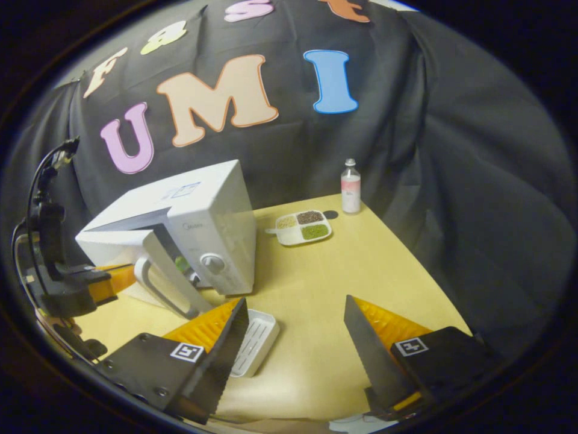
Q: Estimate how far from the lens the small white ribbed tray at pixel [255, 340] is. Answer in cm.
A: ~27.6 cm
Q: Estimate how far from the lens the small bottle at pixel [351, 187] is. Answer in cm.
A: ~53.6 cm
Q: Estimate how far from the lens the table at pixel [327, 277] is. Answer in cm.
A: ~39.8 cm
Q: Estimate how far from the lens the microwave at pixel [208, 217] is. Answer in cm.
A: ~26.7 cm
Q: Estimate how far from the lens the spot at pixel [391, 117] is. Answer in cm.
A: ~56.4 cm
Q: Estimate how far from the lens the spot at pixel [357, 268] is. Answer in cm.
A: ~40.2 cm
